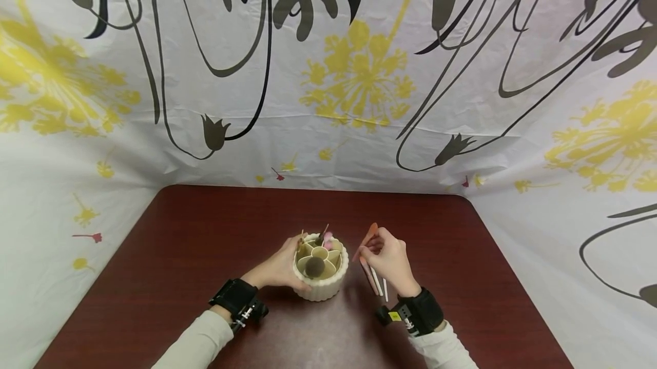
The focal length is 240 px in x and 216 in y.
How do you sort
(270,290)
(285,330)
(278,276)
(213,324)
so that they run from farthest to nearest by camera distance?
1. (270,290)
2. (285,330)
3. (278,276)
4. (213,324)

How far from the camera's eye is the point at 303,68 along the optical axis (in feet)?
1.615

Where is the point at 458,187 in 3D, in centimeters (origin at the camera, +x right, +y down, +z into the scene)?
(42.8, 1.2, 77.9)

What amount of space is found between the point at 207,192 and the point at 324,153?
41.3 centimetres

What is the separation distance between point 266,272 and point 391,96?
468mm

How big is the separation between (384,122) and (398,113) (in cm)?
3.9

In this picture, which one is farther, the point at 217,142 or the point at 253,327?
the point at 217,142

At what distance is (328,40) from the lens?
456mm

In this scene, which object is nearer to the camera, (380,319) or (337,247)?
(380,319)

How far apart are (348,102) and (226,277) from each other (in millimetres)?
537

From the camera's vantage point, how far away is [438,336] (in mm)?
346

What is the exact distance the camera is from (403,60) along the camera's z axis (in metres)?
0.461

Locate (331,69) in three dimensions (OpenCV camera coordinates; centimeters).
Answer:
(1.2, -26.3, 49.5)

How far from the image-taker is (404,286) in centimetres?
37.4

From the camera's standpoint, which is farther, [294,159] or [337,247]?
[294,159]

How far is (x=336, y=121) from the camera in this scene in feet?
1.930

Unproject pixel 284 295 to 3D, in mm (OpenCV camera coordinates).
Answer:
(-92, 274, 531)

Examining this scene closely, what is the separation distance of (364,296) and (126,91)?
691mm

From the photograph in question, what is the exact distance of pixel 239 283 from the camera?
0.409 m

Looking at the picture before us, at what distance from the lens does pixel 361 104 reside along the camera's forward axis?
550 mm

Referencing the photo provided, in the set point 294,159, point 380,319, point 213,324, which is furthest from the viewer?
point 294,159

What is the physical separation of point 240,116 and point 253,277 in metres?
0.377

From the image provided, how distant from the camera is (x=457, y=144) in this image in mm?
590
